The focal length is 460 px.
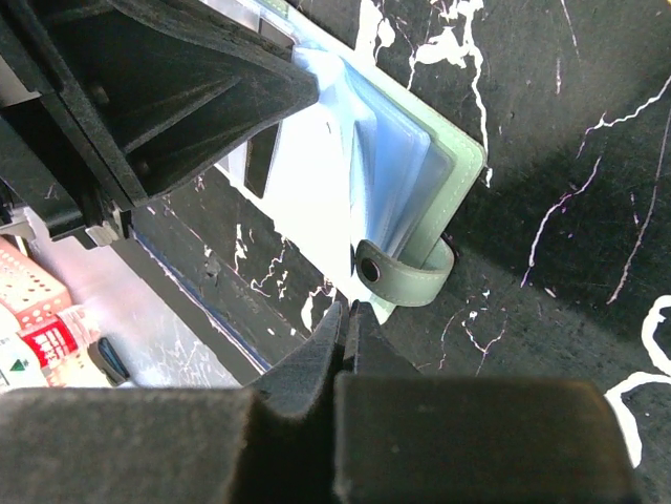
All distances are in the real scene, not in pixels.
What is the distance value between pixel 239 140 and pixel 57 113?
0.206ft

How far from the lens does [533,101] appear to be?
132 mm

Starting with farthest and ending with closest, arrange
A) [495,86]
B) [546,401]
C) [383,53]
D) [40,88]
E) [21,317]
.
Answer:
[21,317], [383,53], [495,86], [40,88], [546,401]

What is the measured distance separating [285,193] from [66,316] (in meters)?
0.616

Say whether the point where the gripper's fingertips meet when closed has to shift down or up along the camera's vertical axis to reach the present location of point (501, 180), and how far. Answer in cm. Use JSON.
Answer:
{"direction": "up", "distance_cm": 4.3}

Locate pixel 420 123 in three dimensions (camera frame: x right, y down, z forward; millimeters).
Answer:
(31, -46, 161)

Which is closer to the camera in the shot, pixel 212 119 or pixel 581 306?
pixel 581 306

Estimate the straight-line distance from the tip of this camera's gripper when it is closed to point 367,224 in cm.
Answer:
4.8

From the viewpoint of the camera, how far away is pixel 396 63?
16.1 cm

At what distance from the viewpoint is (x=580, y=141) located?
0.127 m

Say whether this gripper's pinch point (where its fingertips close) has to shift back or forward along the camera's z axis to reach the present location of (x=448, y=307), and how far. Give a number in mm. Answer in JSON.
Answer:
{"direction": "forward", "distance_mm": 41}

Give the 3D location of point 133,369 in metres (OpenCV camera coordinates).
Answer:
(-0.289, 0.168, 0.676)

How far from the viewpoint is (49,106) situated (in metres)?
0.125

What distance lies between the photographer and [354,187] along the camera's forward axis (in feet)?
0.591

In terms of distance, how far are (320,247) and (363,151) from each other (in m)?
0.071

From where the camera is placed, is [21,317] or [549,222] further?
[21,317]

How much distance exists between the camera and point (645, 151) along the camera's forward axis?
11.6cm

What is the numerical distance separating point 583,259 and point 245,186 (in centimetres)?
17.1

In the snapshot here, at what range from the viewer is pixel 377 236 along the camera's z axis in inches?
7.29

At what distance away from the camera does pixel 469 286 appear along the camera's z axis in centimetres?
17.8

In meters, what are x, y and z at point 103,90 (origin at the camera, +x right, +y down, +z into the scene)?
(-0.067, -0.047, 0.139)

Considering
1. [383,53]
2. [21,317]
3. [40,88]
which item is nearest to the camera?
[40,88]

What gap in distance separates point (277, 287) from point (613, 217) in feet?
0.650

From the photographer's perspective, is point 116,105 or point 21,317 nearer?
point 116,105

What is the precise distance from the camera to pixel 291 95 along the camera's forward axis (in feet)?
0.582

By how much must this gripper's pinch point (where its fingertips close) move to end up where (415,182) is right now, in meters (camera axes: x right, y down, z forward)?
(0.025, -0.045, 0.020)

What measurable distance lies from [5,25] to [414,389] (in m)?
0.120
